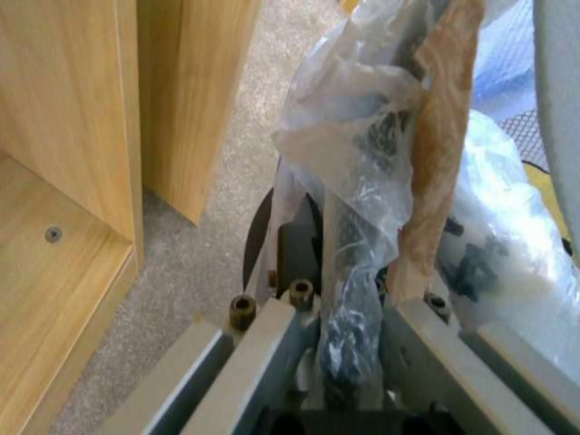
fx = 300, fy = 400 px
1. Find the depth of the bag near x=356, y=138.
10.1 cm.
2. What's the camera depth reading for the surface at x=290, y=309?
9.4 cm.
3. Find the distance between the surface at x=289, y=271 and the camera.
11.3 cm.
4. The surface at x=290, y=309 to the surface at x=71, y=416, how far?
39.2 cm.
5. So which is further, the surface at x=71, y=416 or the surface at x=336, y=183?
The surface at x=71, y=416.
